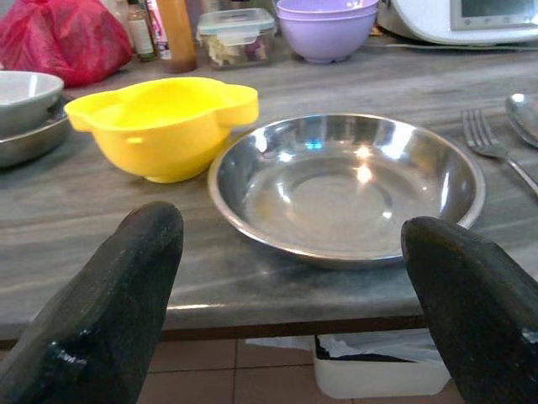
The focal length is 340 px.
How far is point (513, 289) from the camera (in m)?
0.062
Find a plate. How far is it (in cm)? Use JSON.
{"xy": [345, 185], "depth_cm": 24.7}
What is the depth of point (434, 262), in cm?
8.4
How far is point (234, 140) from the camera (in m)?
0.249
